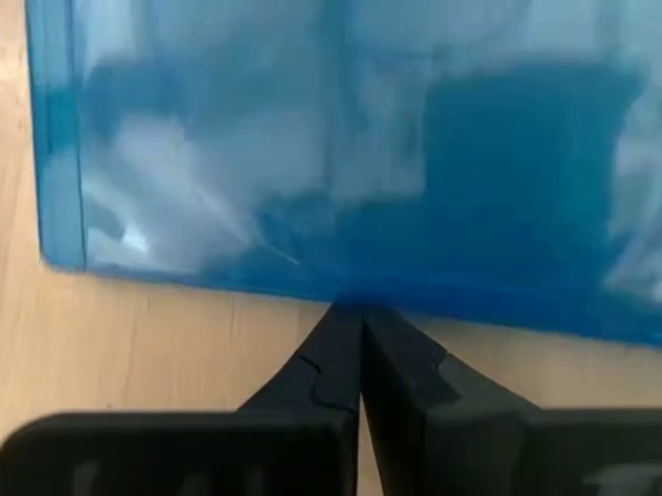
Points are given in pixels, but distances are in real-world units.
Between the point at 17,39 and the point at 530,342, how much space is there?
0.547 feet

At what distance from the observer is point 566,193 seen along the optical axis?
4.01 inches

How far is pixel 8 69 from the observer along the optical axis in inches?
5.14

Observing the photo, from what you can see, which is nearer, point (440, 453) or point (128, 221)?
point (440, 453)

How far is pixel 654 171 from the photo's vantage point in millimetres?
99

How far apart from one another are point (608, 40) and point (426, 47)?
0.129 ft

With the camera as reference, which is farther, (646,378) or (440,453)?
(646,378)

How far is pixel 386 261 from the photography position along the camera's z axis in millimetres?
107

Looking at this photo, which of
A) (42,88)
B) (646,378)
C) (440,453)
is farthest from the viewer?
(42,88)

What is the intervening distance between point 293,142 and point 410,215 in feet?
0.111

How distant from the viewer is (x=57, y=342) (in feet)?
0.379

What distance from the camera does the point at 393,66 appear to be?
10.8 centimetres

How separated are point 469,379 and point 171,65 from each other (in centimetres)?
10.4

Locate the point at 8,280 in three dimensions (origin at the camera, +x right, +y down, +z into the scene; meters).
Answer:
(-0.091, 0.009, 0.121)

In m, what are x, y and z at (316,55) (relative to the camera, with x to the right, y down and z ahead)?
(-0.004, -0.048, 0.110)

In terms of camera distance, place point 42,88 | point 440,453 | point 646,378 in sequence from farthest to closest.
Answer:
1. point 42,88
2. point 646,378
3. point 440,453

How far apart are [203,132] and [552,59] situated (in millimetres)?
85

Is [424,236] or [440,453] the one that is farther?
[424,236]

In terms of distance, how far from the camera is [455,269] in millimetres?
104

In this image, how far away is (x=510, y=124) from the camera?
4.09 inches

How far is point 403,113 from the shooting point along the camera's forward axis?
0.353 feet

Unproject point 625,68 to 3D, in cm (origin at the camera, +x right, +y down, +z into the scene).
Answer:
(6.5, -4.0, 10.0)
